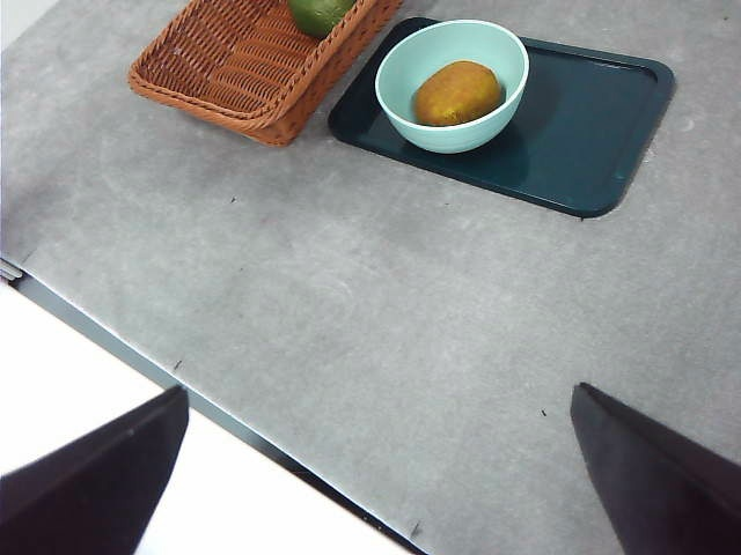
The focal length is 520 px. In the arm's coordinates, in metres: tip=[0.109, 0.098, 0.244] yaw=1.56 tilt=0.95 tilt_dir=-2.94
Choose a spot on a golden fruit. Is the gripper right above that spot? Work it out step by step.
Golden fruit: at (460, 93)
Going straight down, the gripper lands at: (485, 521)
Error right in the image ~ 0.017 m (measured parallel to the ground, though from here the point appears left of the landing spot)
Error up in the image ~ 0.297 m
Image right, in the arm's axes = (cos(yaw), sin(yaw)) = (cos(1.56), sin(1.56)) = (0.011, 1.000)
Image up, in the arm's axes = (-sin(yaw), cos(yaw)) = (-1.000, 0.011)
Move = error right * image right + error up * image up = 0.017 * (0.011, 1.000) + 0.297 * (-1.000, 0.011) = (-0.297, 0.020) m
Target = tip + move = (0.109, 0.098) + (-0.297, 0.020) = (-0.188, 0.118) m
Distance to move = sqrt((-0.297)**2 + 0.020**2) = 0.298 m
Lined up (within 0.02 m)? 0.298 >= 0.02, so no
